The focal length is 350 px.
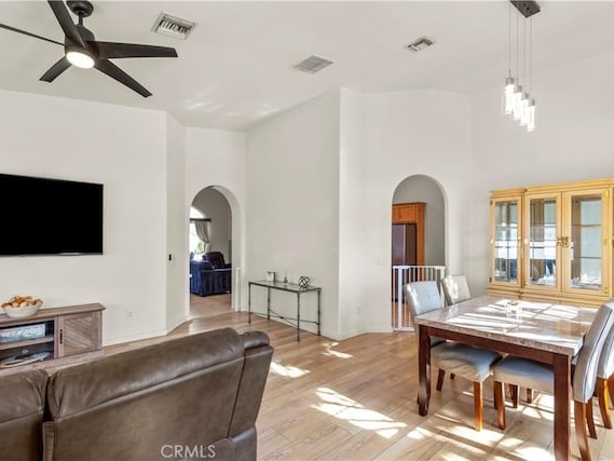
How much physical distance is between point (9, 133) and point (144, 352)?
429 cm

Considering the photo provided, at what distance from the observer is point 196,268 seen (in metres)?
8.44

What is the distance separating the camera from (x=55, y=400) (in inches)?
43.1

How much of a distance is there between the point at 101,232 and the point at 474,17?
4.82m

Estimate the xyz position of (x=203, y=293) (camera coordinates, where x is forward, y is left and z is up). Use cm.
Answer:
(820, 247, -149)

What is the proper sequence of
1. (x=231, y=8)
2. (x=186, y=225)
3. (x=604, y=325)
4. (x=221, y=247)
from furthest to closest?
(x=221, y=247) → (x=186, y=225) → (x=231, y=8) → (x=604, y=325)

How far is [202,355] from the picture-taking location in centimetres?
141

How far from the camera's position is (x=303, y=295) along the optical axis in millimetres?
5293

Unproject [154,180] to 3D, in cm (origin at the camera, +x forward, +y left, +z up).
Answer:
(495, 219, 71)

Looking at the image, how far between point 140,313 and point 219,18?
3.84m

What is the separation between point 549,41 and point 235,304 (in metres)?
5.93

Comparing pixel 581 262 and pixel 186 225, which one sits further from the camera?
pixel 186 225

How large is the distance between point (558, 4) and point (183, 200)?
523 cm

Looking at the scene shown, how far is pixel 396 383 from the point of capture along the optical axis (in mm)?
3391

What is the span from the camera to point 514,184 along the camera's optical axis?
190 inches

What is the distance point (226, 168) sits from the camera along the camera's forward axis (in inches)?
248

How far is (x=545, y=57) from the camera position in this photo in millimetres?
4166

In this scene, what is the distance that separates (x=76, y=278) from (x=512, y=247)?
18.3 ft

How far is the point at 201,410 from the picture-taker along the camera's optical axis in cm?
146

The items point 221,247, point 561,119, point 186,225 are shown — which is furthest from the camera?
point 221,247

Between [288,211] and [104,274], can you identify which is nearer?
[104,274]

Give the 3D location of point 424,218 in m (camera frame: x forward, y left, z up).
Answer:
(7.35, -2.44, 0.25)

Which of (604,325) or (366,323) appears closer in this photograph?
(604,325)
